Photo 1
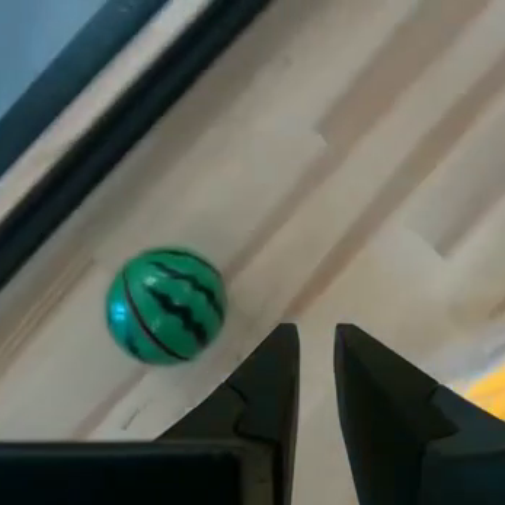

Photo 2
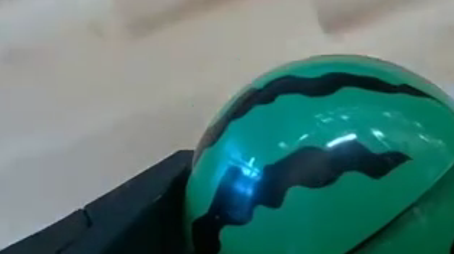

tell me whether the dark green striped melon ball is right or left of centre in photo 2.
right

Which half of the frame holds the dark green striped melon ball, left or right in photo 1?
left

